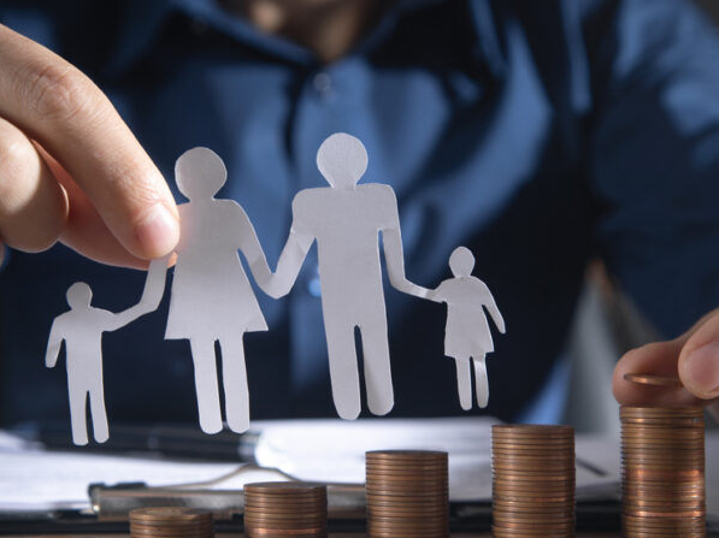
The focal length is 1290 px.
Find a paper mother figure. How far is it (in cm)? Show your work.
Pixel: (211, 289)
Edge pixels: (201, 148), (222, 430)
Span in the image = sqrt((222 - 201)^2 + (430 - 148)^2) = 283 px
Physical span ≈ 6.7 cm
Distance = focal length * physical span / span in the image = 1290 * 6.7 / 283 = 30.5 cm
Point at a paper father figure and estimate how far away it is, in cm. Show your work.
Pixel: (348, 271)
Edge pixels: (337, 132), (359, 414)
Span in the image = sqrt((359 - 337)^2 + (414 - 132)^2) = 283 px
Physical span ≈ 6.7 cm
Distance = focal length * physical span / span in the image = 1290 * 6.7 / 283 = 30.5 cm
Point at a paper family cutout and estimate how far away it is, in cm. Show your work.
Pixel: (237, 308)
Edge pixels: (54, 324), (471, 270)
Span in the image = sqrt((471 - 54)^2 + (324 - 270)^2) = 420 px
Physical span ≈ 10.0 cm
Distance = focal length * physical span / span in the image = 1290 * 10.0 / 420 = 30.7 cm
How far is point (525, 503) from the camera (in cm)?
28.8
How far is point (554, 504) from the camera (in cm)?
28.8
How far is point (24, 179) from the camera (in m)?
0.29
